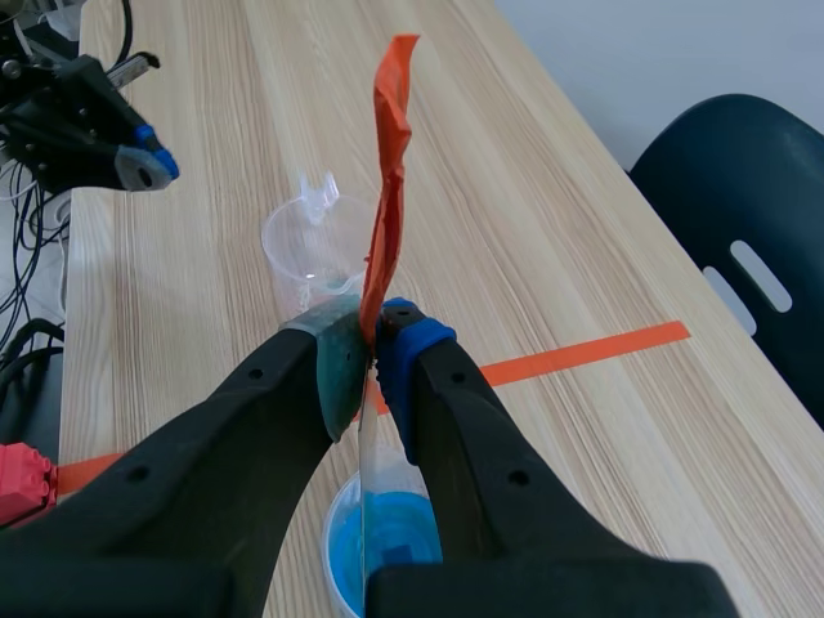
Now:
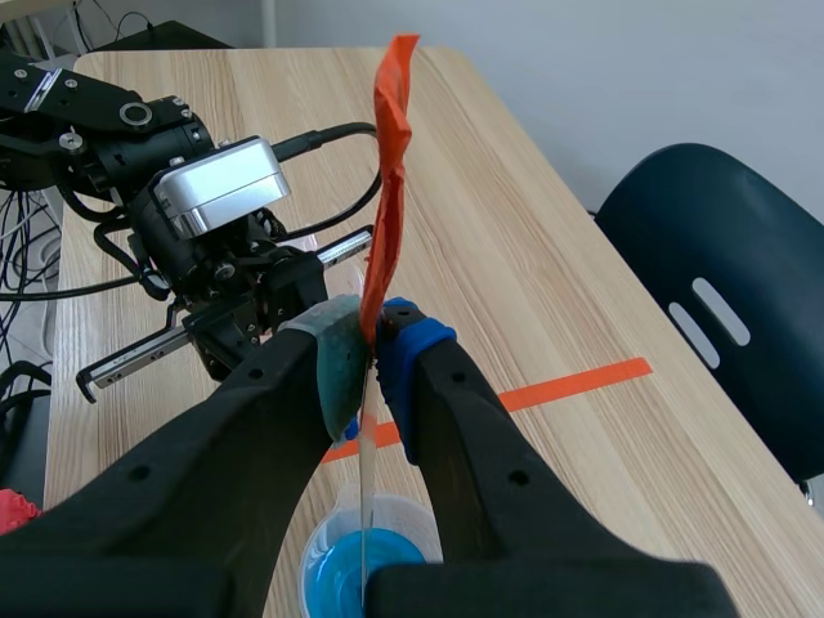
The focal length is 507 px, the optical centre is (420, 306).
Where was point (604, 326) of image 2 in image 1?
[640, 288]
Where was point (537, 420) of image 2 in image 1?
[569, 384]
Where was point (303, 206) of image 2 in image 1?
[322, 158]
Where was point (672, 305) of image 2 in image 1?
[707, 268]
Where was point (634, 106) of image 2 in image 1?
[671, 58]
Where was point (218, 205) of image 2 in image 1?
moved
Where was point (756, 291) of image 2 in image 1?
[801, 254]
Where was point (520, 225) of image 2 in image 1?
[551, 181]
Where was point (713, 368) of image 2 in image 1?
[752, 335]
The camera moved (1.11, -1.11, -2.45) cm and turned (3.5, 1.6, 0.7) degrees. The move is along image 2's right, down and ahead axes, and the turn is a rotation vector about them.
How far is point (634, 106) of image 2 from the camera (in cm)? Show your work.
Same point in image 1: (671, 58)
Lens distortion: small
With the camera's turn undone = (671, 58) rotated by (-3.5, -1.6, -0.7) degrees = (644, 95)
Parallax in y = 95 - 106 = -11 px
Pixels from centre = 95 - 306 = -211 px
Depth = (focal length · move down - pixels from centre · move ahead) / parallax = (507 · (-1.11) - (-211) · (-2.45)) / (-11) = (-562.77 - 516.95) / (-11) = -1079.72 / (-11) = 98.2 cm
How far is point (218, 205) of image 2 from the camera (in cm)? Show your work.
Same point in image 1: it moved, so can't triangulate
Depth ≈ 22.9 cm
